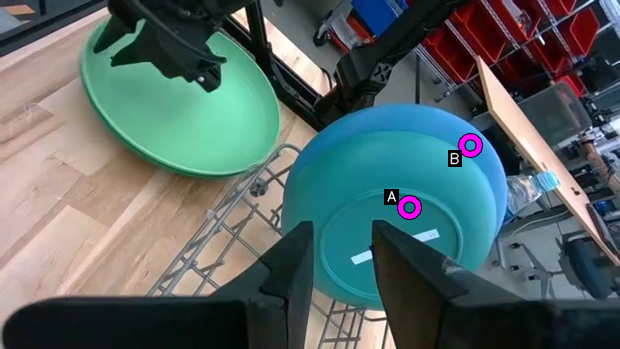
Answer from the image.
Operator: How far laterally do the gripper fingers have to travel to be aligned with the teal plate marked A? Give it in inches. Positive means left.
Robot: -3.3
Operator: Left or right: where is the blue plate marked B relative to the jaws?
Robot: right
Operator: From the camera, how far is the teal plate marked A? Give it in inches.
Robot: 12.0
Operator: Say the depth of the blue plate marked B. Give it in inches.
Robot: 12.4
